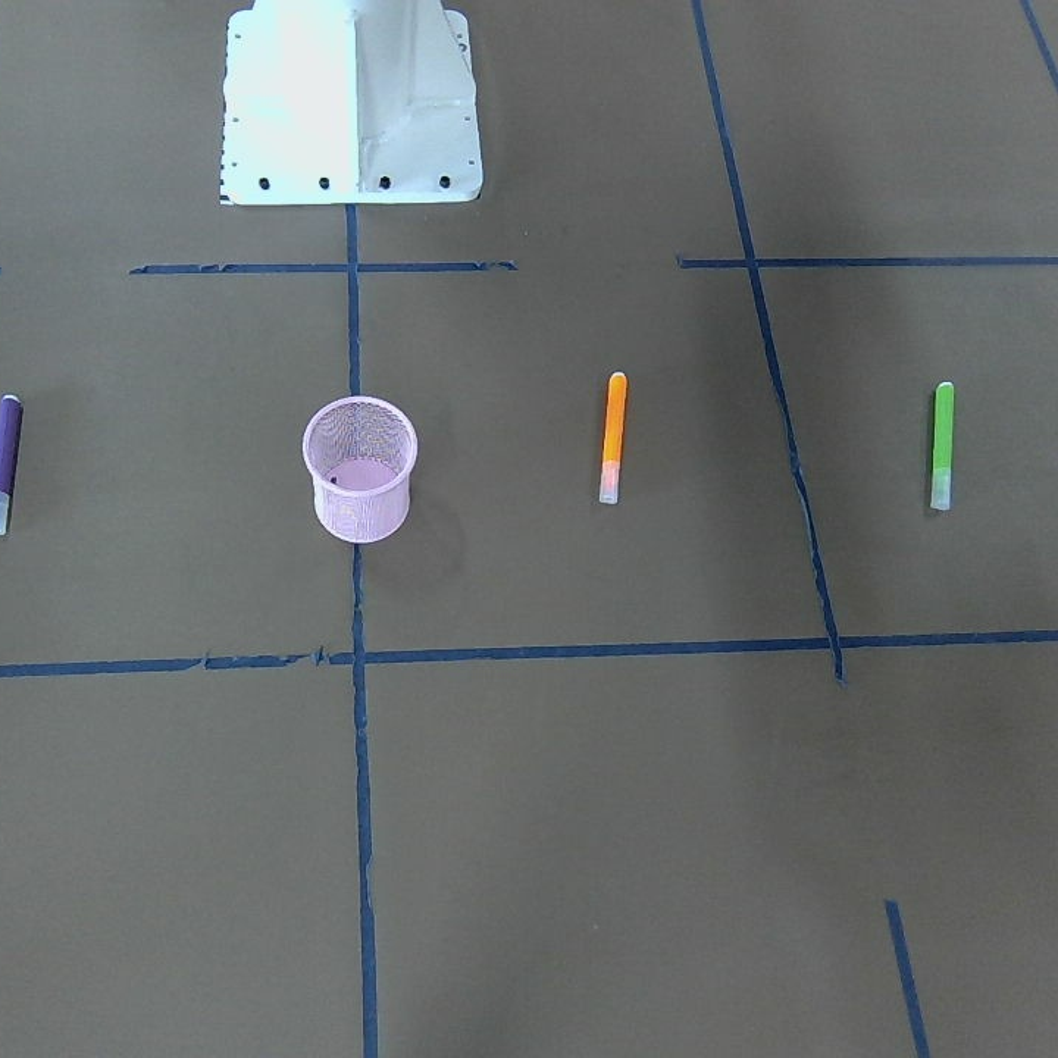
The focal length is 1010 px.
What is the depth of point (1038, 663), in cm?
85.8
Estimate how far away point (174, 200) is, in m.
1.02
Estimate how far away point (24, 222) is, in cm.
100.5
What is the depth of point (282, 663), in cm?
83.1
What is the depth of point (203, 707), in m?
0.81
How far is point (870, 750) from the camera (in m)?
0.82
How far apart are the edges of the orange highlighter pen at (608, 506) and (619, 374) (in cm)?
13.2
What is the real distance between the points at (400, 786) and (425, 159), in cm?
63.3
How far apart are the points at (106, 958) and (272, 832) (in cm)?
14.5
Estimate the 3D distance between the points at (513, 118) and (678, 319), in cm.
29.6
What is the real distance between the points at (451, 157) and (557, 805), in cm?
65.8
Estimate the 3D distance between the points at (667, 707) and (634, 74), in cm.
71.5
